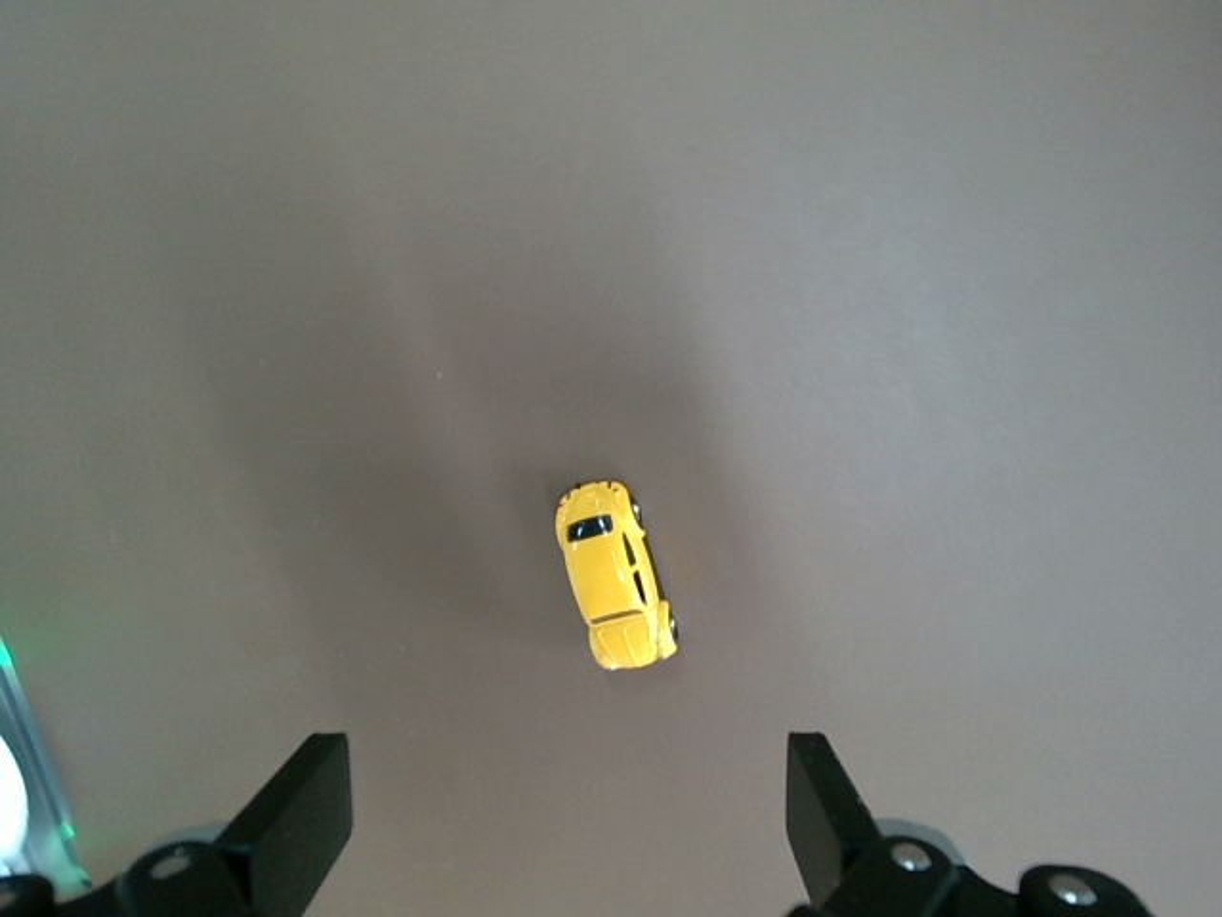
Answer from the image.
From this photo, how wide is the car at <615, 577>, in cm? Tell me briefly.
Edge to edge, the car at <615, 577> spans 5 cm.

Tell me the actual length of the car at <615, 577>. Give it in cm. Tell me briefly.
At its longest, the car at <615, 577> measures roughly 11 cm.

